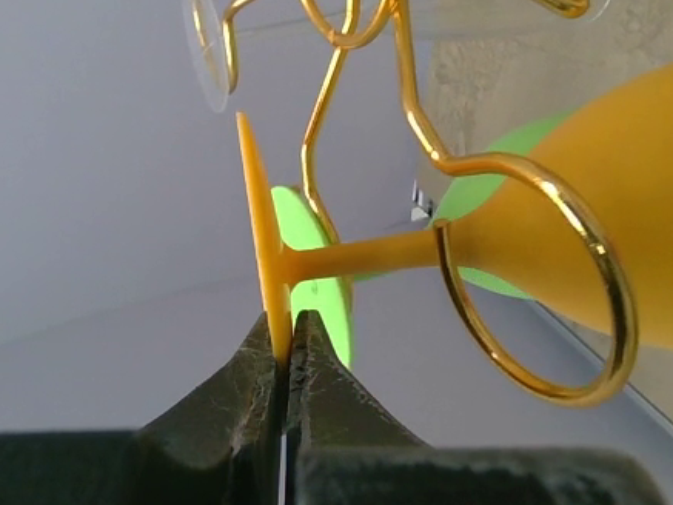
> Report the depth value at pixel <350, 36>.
Roughly 16.0 cm from the viewpoint.
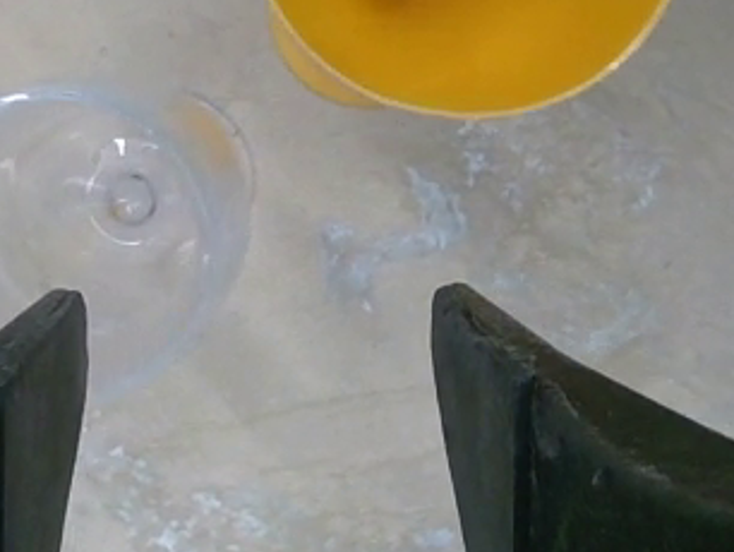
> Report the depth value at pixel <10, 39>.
Roughly 32.6 cm from the viewpoint.
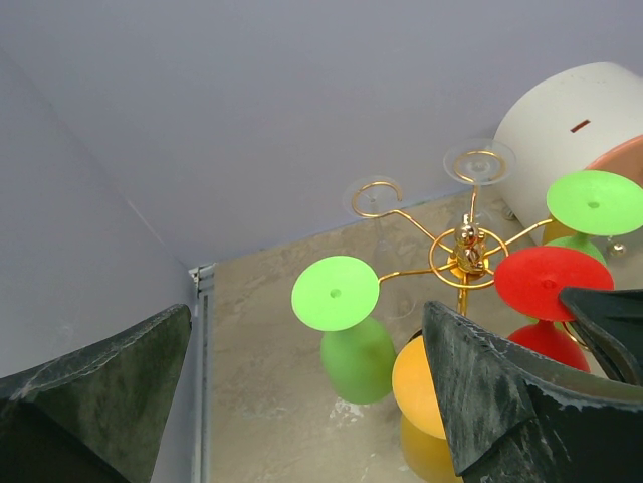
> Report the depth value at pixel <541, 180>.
Roughly 51.2 cm from the viewpoint.
